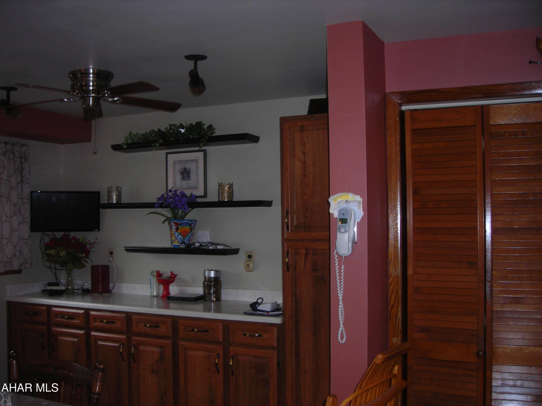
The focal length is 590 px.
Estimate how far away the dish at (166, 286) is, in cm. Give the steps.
Edges: (162, 273), (162, 298)
Actual size ≈ 20.1 cm
Size in the image = 298 − 273 = 25 px
Depth = focal length × actual size / size in the image = 590 × 20.1 / 25 = 474.4 cm
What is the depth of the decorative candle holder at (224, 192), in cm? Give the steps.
Edges: (225, 182), (225, 200)
Actual size ≈ 13.7 cm
Size in the image = 200 − 182 = 18 px
Depth = focal length × actual size / size in the image = 590 × 13.7 / 18 = 449.1 cm
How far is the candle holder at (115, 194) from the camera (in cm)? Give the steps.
Edges: (114, 185), (114, 203)
Actual size ≈ 14.9 cm
Size in the image = 203 − 185 = 18 px
Depth = focal length × actual size / size in the image = 590 × 14.9 / 18 = 488.4 cm
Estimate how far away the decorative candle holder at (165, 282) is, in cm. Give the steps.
Edges: (161, 273), (161, 298)
Actual size ≈ 20.2 cm
Size in the image = 298 − 273 = 25 px
Depth = focal length × actual size / size in the image = 590 × 20.2 / 25 = 476.7 cm
